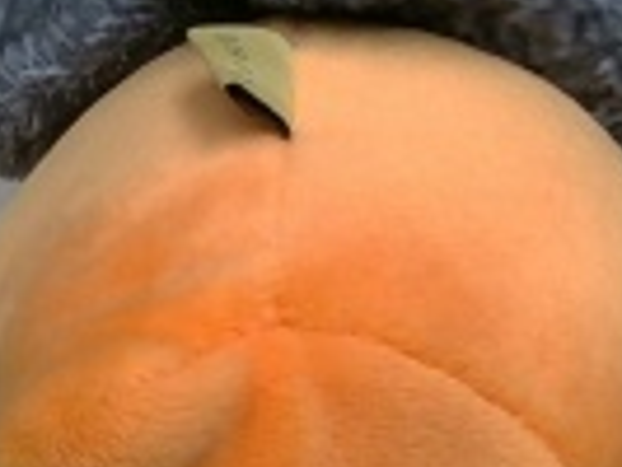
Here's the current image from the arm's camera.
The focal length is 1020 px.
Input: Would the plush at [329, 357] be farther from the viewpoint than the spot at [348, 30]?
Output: nope
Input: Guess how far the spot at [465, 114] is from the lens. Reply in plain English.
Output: Around 4 inches.
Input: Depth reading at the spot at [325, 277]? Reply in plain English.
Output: Looks like 3 inches.
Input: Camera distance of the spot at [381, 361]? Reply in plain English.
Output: The spot at [381, 361] sits about 3 inches away.
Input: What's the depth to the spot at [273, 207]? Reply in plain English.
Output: Roughly 3 inches from the viewpoint.
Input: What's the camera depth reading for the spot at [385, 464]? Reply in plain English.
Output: Maybe 3 inches.
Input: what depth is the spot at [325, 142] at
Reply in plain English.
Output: Maybe 3 inches.
